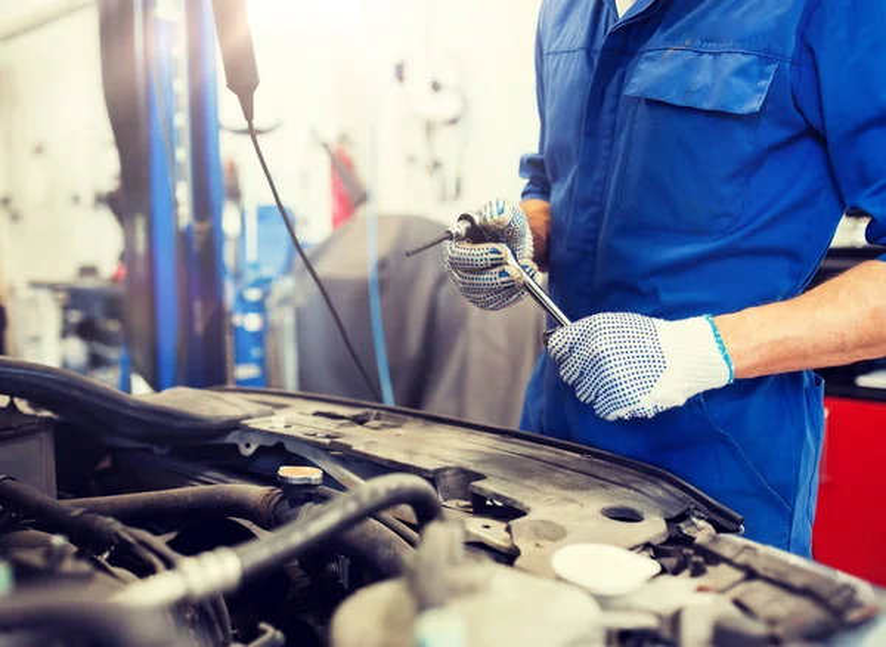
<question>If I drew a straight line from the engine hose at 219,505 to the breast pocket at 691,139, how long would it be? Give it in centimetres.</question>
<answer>55.0 cm</answer>
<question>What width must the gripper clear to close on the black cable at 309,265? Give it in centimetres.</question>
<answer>0.7 cm</answer>
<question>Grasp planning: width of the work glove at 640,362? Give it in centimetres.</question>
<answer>9.1 cm</answer>
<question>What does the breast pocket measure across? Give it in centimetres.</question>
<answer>12.2 cm</answer>
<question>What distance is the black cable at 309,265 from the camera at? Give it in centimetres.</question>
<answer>120.9 cm</answer>
